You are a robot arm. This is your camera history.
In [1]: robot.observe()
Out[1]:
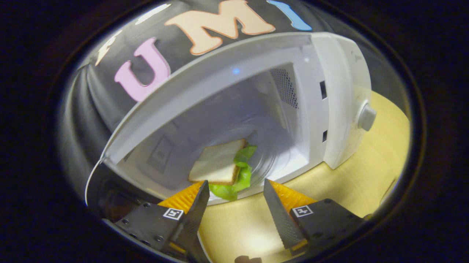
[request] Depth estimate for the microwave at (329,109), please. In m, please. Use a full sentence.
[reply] From where the picture was taken, the microwave at (329,109) is about 0.108 metres away.
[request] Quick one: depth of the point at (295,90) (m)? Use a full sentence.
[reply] The point at (295,90) has a depth from the camera of 0.109 metres.
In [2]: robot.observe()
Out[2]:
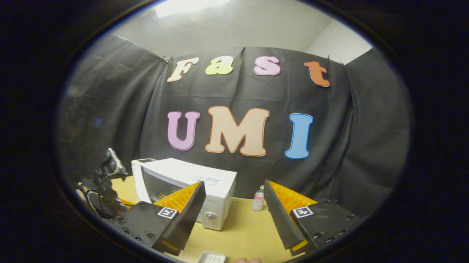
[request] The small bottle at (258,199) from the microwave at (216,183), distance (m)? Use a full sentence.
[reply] Taking depth into account, the small bottle at (258,199) and the microwave at (216,183) are 0.286 metres apart.
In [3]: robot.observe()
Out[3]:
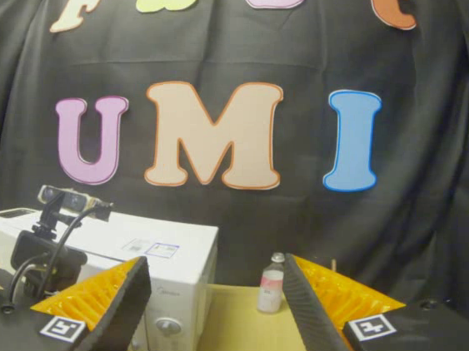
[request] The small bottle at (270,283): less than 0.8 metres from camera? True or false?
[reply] True.
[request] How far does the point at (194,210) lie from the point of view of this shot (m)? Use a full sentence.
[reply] The camera sees the point at (194,210) at a depth of 0.720 metres.
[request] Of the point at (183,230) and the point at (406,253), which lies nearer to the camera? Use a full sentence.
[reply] Of the two, the point at (183,230) and the point at (406,253), the one nearest the camera is the point at (183,230).
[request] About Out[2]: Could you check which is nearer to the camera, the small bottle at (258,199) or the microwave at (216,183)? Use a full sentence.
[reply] Of the microwave at (216,183) and the small bottle at (258,199), the one nearer the lens is the microwave.
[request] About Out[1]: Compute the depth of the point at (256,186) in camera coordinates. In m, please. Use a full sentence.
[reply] Relative to the camera, the point at (256,186) sits at a depth of 0.187 metres.
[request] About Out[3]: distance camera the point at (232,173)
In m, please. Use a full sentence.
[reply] The camera depth at the point at (232,173) is 0.701 metres.
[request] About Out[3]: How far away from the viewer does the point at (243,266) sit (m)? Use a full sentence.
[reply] The estimated depth of the point at (243,266) from the camera is 0.733 metres.
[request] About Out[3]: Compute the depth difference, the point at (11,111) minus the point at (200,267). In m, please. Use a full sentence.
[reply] The additional distance from the camera to the point at (11,111), beyond the point at (200,267), is 0.340 metres.
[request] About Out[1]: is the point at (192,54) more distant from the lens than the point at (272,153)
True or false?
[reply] True.
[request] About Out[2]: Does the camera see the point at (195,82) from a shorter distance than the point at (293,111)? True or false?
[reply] False.
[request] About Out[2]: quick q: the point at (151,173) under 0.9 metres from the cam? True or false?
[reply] True.
